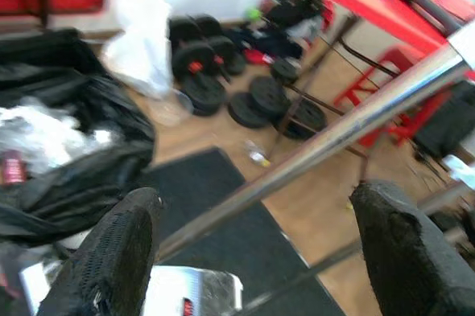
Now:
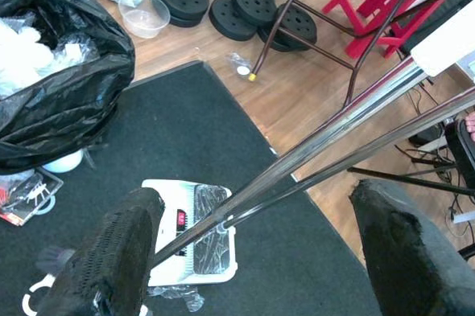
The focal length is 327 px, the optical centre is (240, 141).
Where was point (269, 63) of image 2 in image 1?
[282, 150]
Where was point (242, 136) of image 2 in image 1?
[254, 219]
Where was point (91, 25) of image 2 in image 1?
[121, 115]
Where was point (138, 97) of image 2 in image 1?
[157, 179]
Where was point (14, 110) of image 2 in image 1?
[44, 187]
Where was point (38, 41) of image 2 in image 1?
[75, 128]
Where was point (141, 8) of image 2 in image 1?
[167, 100]
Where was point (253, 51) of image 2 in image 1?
[266, 139]
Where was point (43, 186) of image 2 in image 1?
[59, 262]
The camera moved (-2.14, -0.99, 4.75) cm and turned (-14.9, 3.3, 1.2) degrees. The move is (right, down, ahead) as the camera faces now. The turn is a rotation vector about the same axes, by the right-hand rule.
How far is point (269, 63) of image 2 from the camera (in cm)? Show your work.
In image 1: (282, 150)
Lens distortion: small
With the camera's turn undone = (282, 150) rotated by (14.9, -3.3, -1.2) degrees = (263, 63)
Parallax in x = 263 - 269 = -6 px, too small to triangulate
Depth by eye ≈ 137.4 cm
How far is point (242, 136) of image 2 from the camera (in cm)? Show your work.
In image 1: (254, 219)
Lens distortion: small
With the camera's turn undone = (254, 219) rotated by (14.9, -3.3, -1.2) degrees = (236, 132)
Parallax in x = 236 - 242 = -6 px, too small to triangulate
Depth by eye ≈ 112.7 cm
